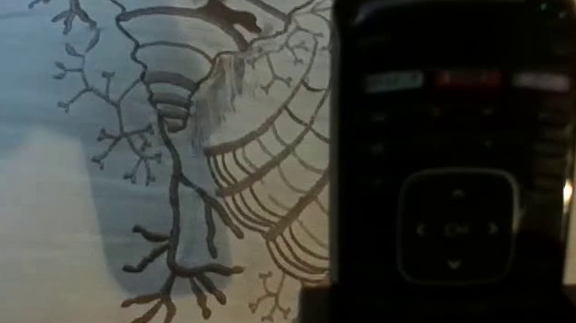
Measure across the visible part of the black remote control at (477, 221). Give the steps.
Physical size ≈ 5.3 cm
Edges: (331, 219), (567, 223)
Size in pixels = √((567 − 331)² + (223 − 219)²) = 236 px
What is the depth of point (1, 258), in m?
0.32
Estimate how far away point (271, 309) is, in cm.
34.2
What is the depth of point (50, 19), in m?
0.34
